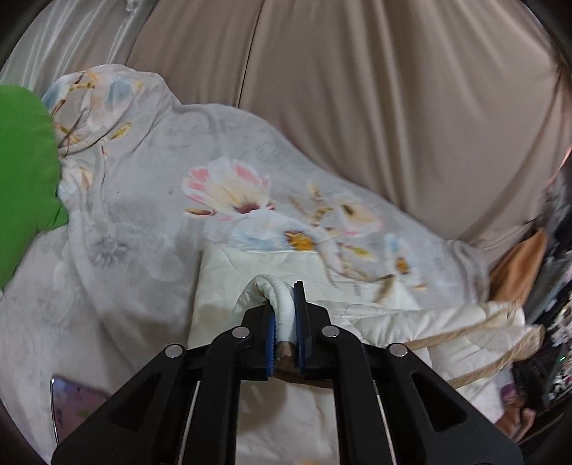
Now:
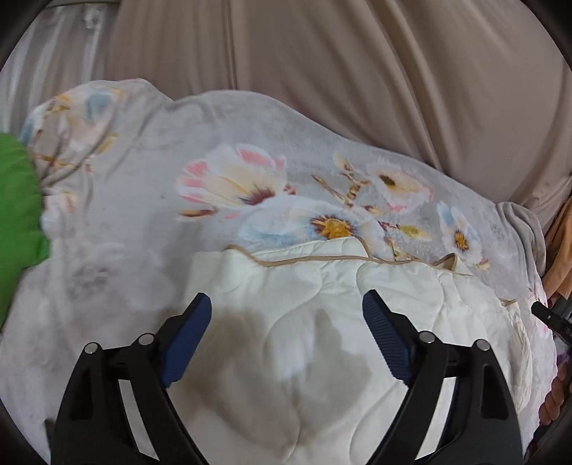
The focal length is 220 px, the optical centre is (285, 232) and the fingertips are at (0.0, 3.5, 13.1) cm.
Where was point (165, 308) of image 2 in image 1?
[178, 281]
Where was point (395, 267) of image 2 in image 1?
[342, 275]
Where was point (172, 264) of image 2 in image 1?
[182, 248]
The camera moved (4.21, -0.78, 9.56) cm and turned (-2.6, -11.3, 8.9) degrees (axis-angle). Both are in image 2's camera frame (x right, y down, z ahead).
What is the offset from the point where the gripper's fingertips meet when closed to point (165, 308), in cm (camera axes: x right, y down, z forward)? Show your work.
In image 1: (178, 281)
Lens distortion: too large to triangulate
Depth: about 18.3 cm
Right of the camera: about -11.7 cm
Down from the camera: about 7.4 cm
From the fingertips = (right, down, depth) - fingertips = (-11.7, 7.4, 18.3) - (0.0, 3.5, 13.1) = (-11.7, 3.9, 5.2) cm
Is that point where the fingertips would close? no
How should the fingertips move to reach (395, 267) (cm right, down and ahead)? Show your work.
In image 1: (342, 275)
Lens distortion: too large to triangulate
Depth: about 21.3 cm
Right of the camera: about 11.8 cm
Down from the camera: about 3.7 cm
From the fingertips = (right, down, depth) - fingertips = (11.8, 3.7, 21.3) - (0.0, 3.5, 13.1) = (11.8, 0.2, 8.2) cm
Is that point where the fingertips would close? no
